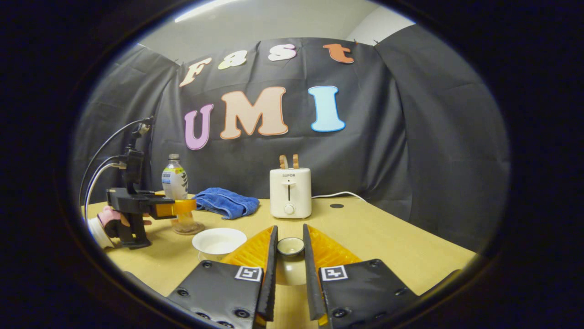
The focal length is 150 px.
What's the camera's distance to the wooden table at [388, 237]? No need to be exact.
0.25 metres.
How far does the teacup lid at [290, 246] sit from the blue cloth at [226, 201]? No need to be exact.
0.43 metres.
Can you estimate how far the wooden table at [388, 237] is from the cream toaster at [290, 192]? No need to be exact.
0.31 metres.
